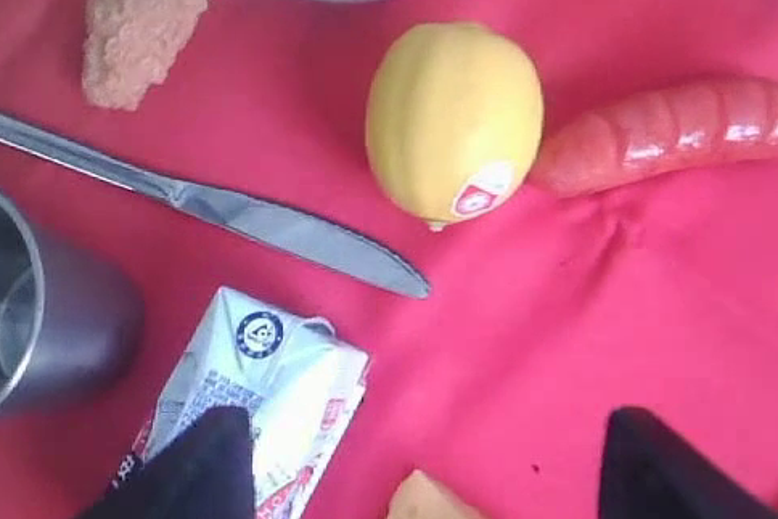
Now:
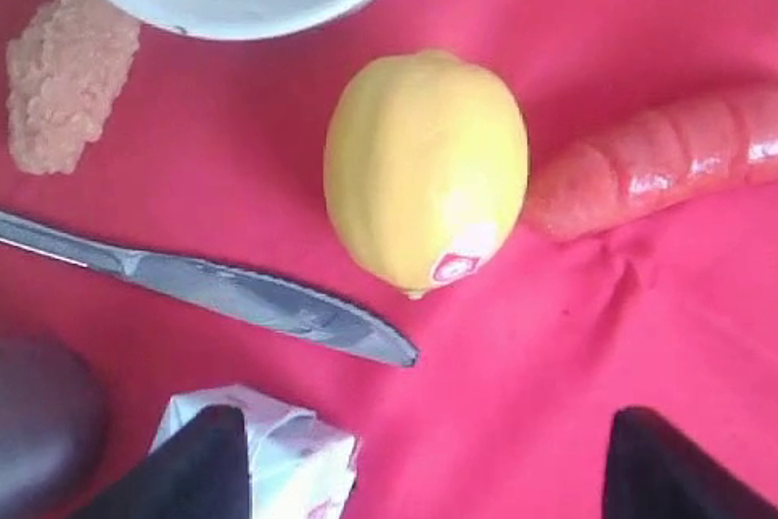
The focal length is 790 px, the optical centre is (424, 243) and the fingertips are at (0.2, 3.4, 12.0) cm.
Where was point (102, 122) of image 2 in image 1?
[167, 68]
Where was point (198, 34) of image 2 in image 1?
out of view
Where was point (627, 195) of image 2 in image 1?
[624, 158]
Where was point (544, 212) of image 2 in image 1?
[552, 169]
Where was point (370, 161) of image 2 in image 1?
[412, 99]
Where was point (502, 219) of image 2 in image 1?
[518, 161]
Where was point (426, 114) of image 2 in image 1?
[460, 68]
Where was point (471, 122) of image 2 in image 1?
[500, 75]
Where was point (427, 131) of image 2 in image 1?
[460, 82]
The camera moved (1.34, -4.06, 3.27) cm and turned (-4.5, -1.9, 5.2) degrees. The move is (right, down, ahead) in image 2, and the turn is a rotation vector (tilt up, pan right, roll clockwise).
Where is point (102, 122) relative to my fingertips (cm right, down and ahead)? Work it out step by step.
Same point in image 1: (167, 68)
Lens distortion: small
With the camera's turn undone = (167, 68) rotated by (4.5, 1.9, -5.2) degrees = (173, 27)
Shift in y = 27 - 122 = -95 px
Pixels from centre = 27 - 243 = -216 px
Depth = (focal length × move down - pixels from centre × move ahead) / shift = (790 × (-4.06) - (-216) × 3.27) / (-95) = (-3207.4 - (-706.32)) / (-95) = -2501.08 / (-95) = 26.3 cm
Right of the camera = (x - centre x) × depth / focal length = (102 - 424) × 26.3 / 790 = -10.7 cm
Down from the camera = (y - centre y) × depth / focal length = (122 - 243) × 26.3 / 790 = -4.0 cm
From the fingertips = (right, down, depth) - fingertips = (-10.7, -4.0, 26.3) - (0.2, 3.4, 12.0) = (-10.9, -7.4, 14.3) cm
Would the fingertips close on that exact spot? no
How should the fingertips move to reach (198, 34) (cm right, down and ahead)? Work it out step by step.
Same point in image 1: out of view, so can't triangulate
Estimated depth ≈ 21.0 cm
Right of the camera = (x - centre x) × depth / focal length = (198 - 424) × 21.0 / 790 = -6.0 cm
Down from the camera = (y - centre y) × depth / focal length = (34 - 243) × 21.0 / 790 = -5.6 cm
From the fingertips = (right, down, depth) - fingertips = (-6.0, -5.6, 21.0) - (0.2, 3.4, 12.0) = (-6.2, -9.0, 9.0) cm
Would the fingertips close on that exact spot? no
